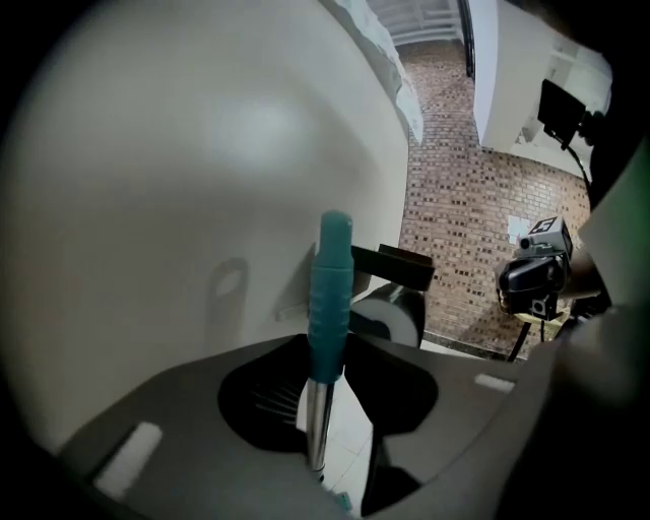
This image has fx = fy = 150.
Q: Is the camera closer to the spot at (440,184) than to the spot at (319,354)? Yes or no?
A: No
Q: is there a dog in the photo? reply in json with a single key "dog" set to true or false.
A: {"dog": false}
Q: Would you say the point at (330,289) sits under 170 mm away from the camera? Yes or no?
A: Yes
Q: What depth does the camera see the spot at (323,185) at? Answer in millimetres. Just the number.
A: 137
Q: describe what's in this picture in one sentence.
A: a fisheye view of a gripper around a teal-handled tool with a metal shaft, next to a plain pale wall, with a brownish tiled floor and some dark equipment off to the right.
